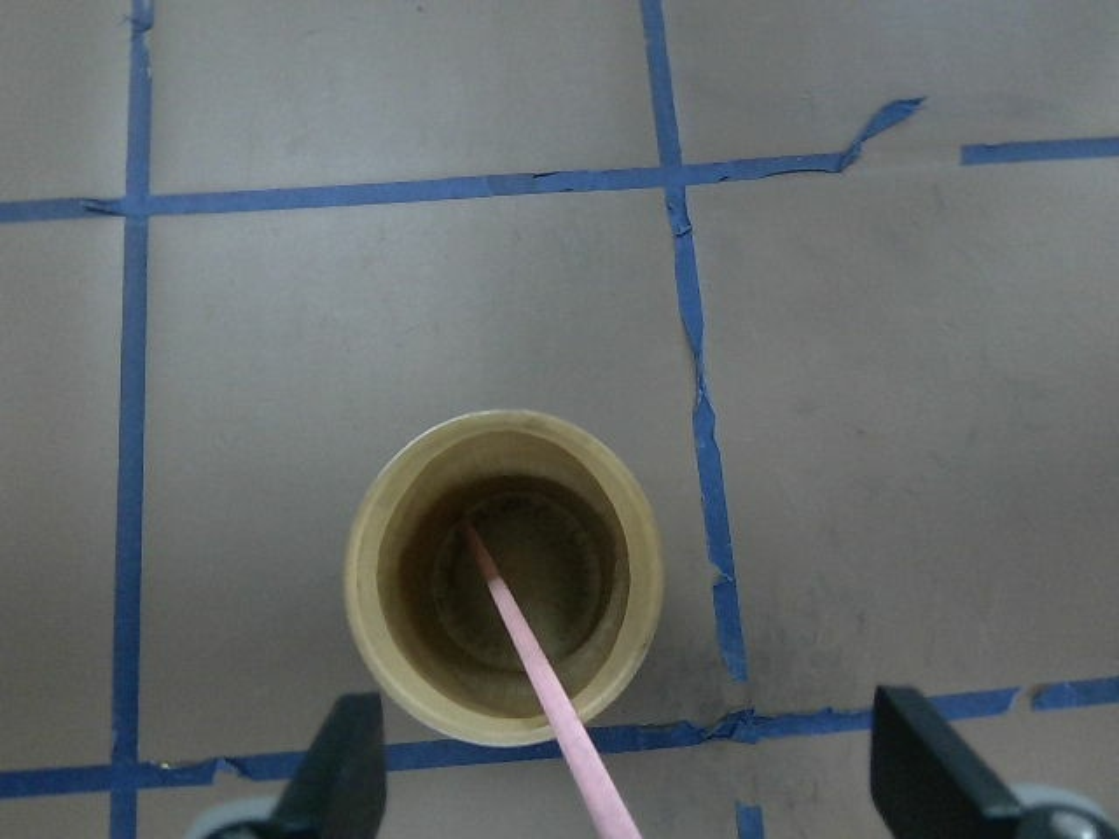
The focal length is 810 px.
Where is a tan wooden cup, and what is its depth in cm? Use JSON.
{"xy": [378, 593], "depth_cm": 21.3}
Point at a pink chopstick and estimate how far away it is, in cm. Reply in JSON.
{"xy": [525, 647], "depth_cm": 22.3}
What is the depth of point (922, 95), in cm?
38.1
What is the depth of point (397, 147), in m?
0.37
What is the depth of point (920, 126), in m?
0.38
